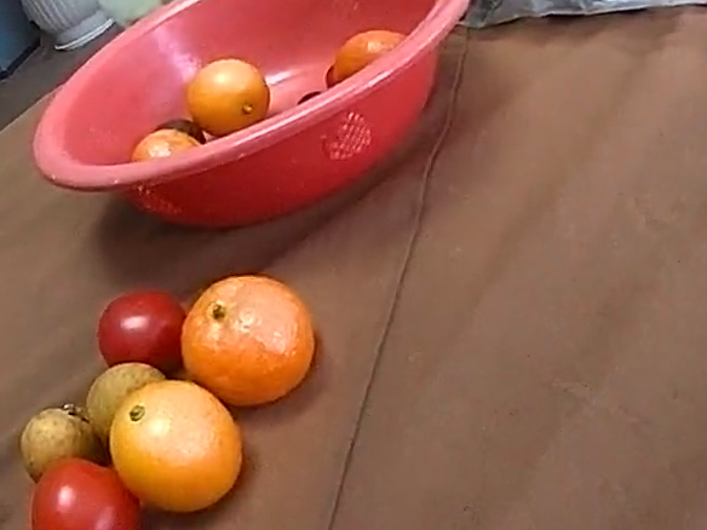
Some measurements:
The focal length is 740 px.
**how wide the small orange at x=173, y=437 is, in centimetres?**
Looks like 3.6 cm.

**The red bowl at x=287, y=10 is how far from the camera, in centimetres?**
That's 35.1 cm.

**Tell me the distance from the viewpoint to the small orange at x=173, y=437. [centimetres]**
18.7 cm or so.

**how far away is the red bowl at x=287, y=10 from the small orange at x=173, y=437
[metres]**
Around 0.259 m.

